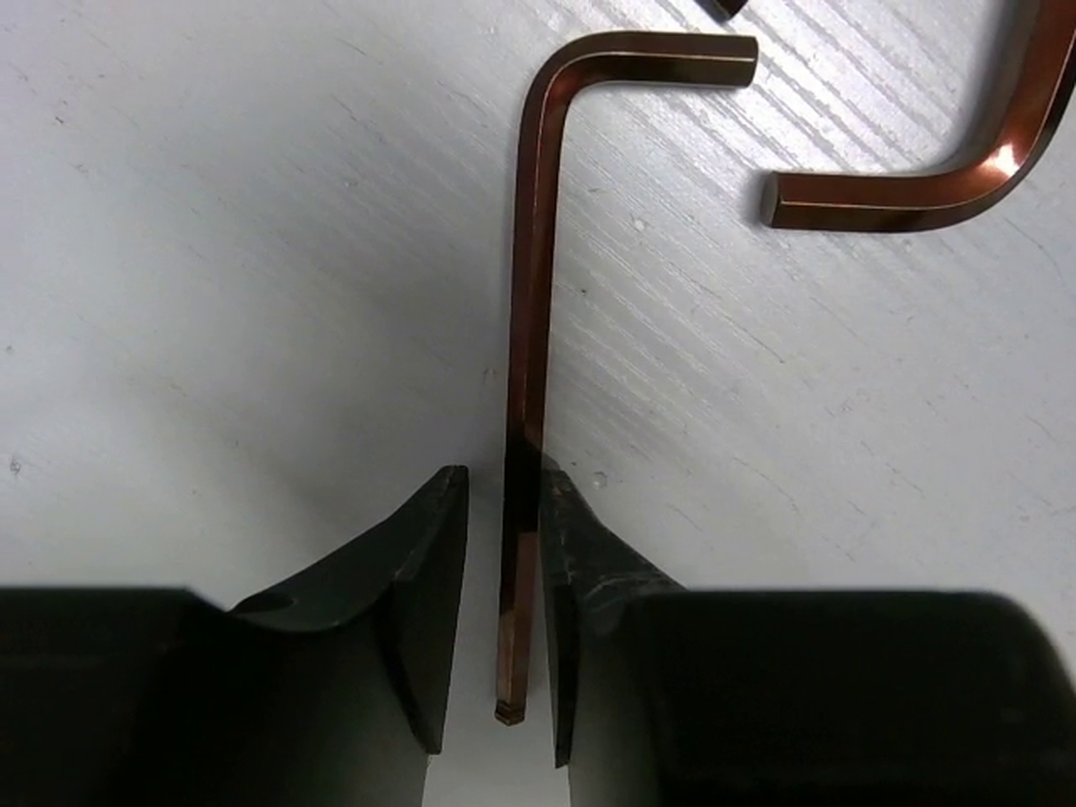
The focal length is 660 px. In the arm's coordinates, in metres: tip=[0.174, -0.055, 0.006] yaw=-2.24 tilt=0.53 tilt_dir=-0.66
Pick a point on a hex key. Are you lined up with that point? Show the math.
Hex key: pixel (708, 59)
Going straight down, the gripper lands at: (501, 482)
Offset right in the picture ≈ 0.038 m
Offset up in the picture ≈ 0.085 m
Picture right, in the arm's axes = (cos(yaw), sin(yaw)) = (cos(-2.24), sin(-2.24)) = (-0.620, -0.784)
Picture up, in the arm's axes = (-sin(yaw), cos(yaw)) = (0.784, -0.620)
Move = offset right × picture right + offset up × picture up = 0.038 × (-0.620, -0.784) + 0.085 × (0.784, -0.620) = (0.043, -0.082) m
Target = tip + move = (0.174, -0.055) + (0.043, -0.082) = (0.217, -0.137) m
Distance to move = √(0.043² + (-0.082)²) = 0.093 m
Lined up (within 0.02 m)? 0.093 ≥ 0.02, so no
